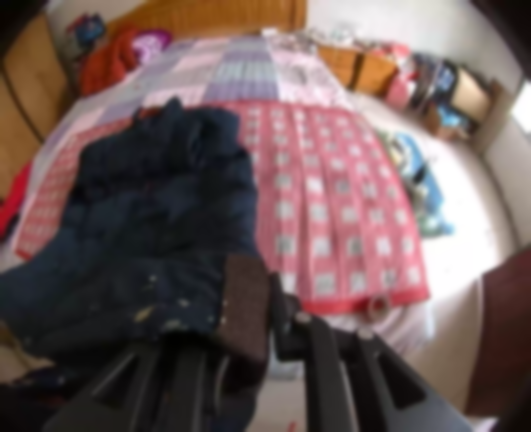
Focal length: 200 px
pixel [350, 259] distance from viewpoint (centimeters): 38.6
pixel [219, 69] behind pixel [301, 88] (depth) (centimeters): 11.8
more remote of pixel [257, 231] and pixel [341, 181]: pixel [341, 181]
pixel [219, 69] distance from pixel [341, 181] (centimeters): 90.1
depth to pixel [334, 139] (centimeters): 55.6
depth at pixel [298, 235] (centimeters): 40.6
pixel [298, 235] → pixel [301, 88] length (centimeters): 68.7
